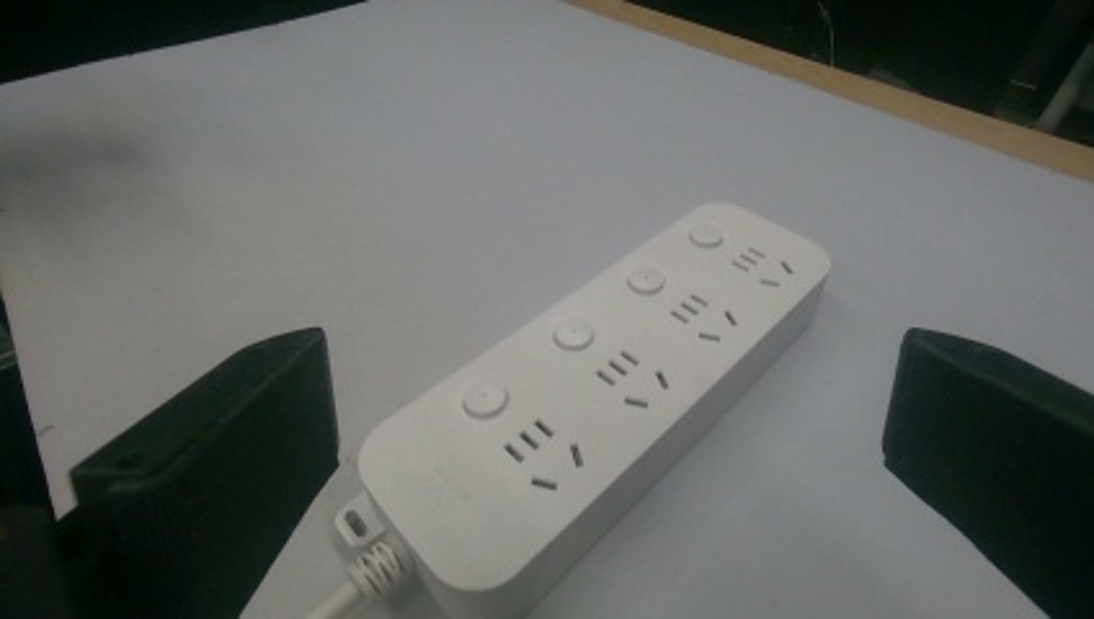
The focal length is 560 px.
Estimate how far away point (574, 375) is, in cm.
19.3
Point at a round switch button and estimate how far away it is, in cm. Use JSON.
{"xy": [483, 398], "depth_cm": 18.5}
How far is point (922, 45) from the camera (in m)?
1.53
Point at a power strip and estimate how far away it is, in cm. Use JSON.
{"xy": [514, 460], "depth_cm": 17.0}
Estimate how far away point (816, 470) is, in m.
0.20
